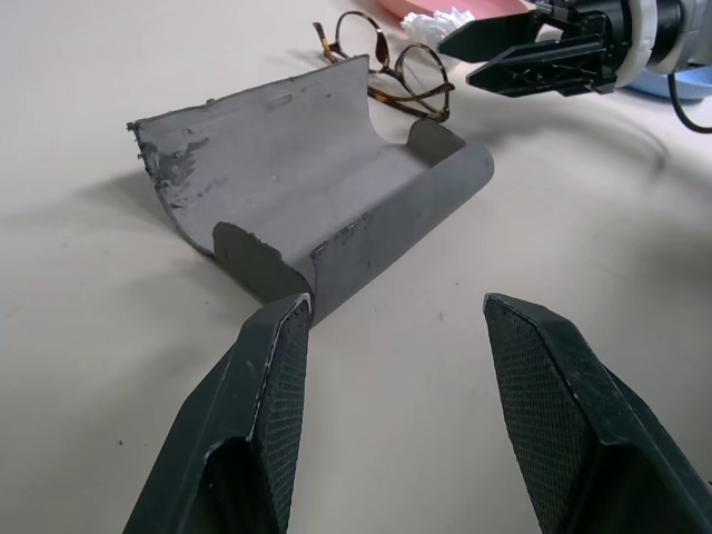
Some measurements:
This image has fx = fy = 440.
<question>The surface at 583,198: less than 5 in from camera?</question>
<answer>Nope</answer>
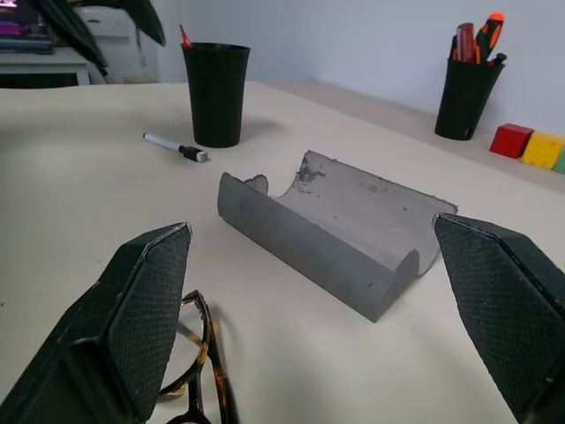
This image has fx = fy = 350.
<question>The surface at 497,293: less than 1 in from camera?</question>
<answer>Nope</answer>
